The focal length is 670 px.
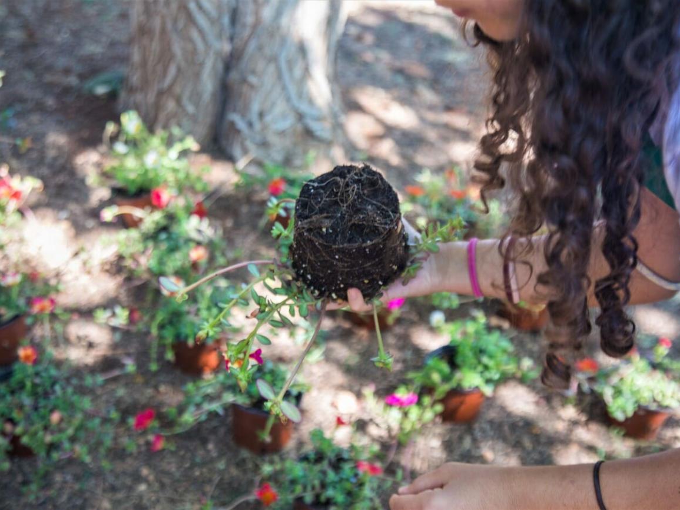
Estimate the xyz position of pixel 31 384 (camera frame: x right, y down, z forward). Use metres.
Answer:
(-1.07, 0.45, 2.30)

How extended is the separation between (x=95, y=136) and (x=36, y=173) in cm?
38

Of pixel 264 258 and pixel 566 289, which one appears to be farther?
pixel 264 258

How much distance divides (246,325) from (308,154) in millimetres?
1041

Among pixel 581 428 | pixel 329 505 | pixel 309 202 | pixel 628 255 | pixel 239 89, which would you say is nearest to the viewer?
pixel 628 255

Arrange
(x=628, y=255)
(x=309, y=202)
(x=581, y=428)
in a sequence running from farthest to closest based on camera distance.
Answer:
(x=581, y=428) → (x=309, y=202) → (x=628, y=255)

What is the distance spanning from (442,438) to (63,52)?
3.28 metres

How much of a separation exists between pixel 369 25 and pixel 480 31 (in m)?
3.73

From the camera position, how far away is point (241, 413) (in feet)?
7.33

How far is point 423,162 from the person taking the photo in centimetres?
366

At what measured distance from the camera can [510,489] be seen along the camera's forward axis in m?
1.25

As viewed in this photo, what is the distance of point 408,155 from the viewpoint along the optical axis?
369 cm

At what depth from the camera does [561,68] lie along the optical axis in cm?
105

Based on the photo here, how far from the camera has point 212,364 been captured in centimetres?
253

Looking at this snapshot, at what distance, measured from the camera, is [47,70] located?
3934mm

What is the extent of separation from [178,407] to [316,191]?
1318 mm

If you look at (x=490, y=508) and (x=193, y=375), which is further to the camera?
(x=193, y=375)

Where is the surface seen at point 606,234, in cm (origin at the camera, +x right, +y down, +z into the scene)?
(48, -4, 120)

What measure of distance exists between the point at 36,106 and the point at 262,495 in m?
2.71

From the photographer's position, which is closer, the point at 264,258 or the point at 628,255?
the point at 628,255

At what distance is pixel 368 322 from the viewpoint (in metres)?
2.75

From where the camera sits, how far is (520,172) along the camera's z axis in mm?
1328

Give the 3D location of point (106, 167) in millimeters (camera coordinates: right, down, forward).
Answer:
(-1084, -407, 3099)
